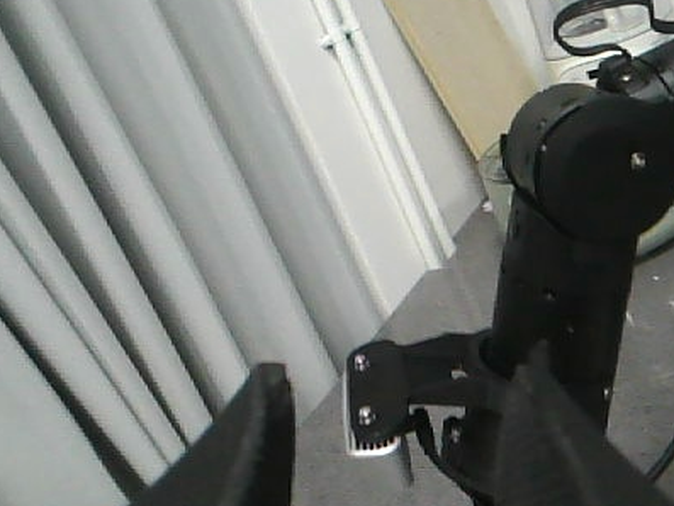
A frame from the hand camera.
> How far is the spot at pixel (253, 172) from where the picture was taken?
96.6 centimetres.
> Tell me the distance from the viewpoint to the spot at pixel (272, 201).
That's 98.1 centimetres.
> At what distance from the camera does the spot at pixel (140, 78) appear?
That's 86.3 centimetres.
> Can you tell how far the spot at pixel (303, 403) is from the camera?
Its depth is about 97.8 centimetres.
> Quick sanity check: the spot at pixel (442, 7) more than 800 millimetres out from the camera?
Yes
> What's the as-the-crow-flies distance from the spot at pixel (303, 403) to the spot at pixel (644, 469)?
Around 42.9 centimetres, point to point.
